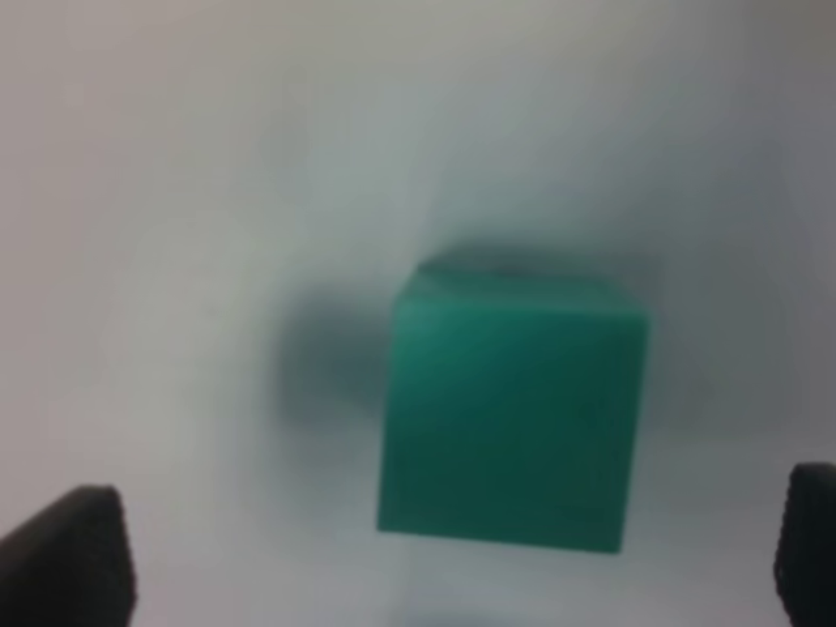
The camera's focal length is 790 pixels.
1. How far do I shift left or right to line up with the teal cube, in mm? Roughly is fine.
Right by 11 mm
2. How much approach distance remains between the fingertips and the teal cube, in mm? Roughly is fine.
Approx. 7 mm
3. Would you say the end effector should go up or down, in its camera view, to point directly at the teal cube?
Up
